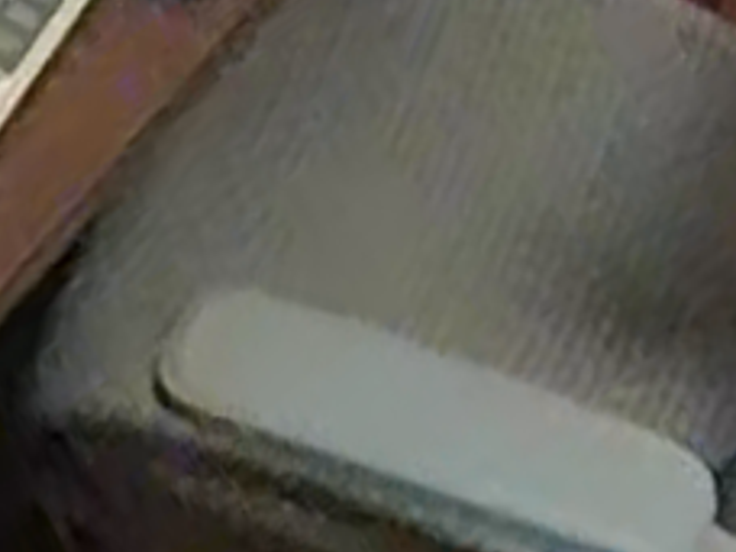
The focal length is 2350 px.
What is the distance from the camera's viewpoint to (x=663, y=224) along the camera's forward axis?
1549 millimetres

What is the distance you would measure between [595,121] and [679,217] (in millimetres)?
84

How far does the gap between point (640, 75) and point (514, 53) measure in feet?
0.273

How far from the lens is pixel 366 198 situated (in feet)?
4.962

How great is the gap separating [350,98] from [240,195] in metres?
0.093

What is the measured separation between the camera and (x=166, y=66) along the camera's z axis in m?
1.074

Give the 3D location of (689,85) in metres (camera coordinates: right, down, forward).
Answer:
(0.204, -0.122, 1.530)

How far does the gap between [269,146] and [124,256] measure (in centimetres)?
11.5

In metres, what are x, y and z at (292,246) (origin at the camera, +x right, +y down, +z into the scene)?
(-0.048, -0.019, 1.505)

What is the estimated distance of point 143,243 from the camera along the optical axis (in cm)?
146.3

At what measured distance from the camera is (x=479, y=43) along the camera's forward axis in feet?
4.927

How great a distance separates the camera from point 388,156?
1.511 metres

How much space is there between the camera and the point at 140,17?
1.068 metres

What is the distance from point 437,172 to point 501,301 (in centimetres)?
9.5

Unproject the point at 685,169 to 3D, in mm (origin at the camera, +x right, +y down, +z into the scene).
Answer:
(203, -69, 1544)

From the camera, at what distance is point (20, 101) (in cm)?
100.8

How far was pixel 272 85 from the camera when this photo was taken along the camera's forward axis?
1470 millimetres

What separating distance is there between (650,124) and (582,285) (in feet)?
0.370
